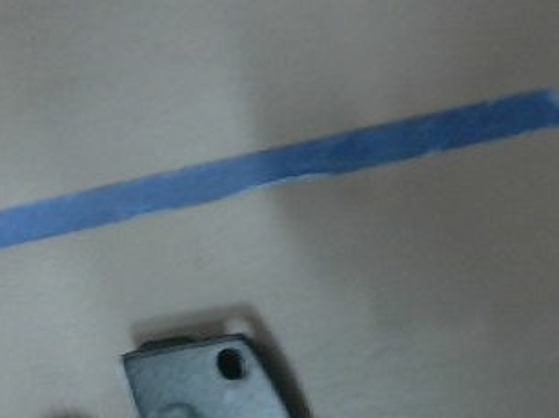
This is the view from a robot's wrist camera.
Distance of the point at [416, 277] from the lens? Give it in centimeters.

The camera is 21.3 centimeters from the point at [416, 277].

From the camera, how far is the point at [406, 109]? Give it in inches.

Depth: 7.9 inches.

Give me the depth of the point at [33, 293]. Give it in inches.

About 8.9 inches from the camera.

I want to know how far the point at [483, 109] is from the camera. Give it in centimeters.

Depth: 19.9 centimeters.

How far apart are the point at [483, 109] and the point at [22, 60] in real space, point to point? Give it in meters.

About 0.112 meters apart.

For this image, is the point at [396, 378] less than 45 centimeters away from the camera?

Yes

